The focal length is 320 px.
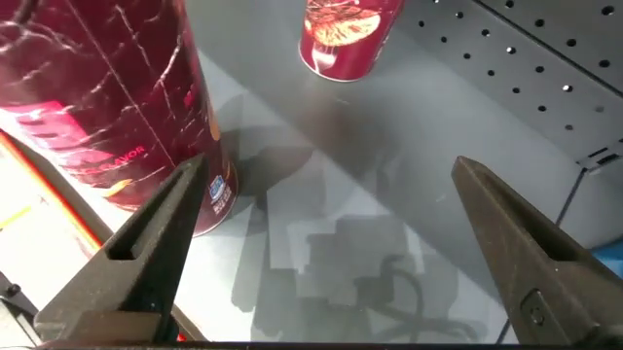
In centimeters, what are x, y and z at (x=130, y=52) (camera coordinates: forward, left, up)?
(7.9, 4.5, 3.1)

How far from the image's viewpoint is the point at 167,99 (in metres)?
0.099

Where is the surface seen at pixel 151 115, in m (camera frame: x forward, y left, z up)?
(0.097, 0.049, 0.019)

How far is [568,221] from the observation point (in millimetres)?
242

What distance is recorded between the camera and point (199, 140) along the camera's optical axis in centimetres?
12.7

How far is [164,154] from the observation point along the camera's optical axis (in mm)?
115

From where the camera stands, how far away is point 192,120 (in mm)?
117

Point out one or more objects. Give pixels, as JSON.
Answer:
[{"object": "shelf", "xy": [390, 214]}]

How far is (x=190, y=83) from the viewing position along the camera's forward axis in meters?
0.104

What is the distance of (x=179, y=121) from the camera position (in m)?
0.111

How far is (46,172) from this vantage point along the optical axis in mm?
183

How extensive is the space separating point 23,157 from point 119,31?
0.526ft
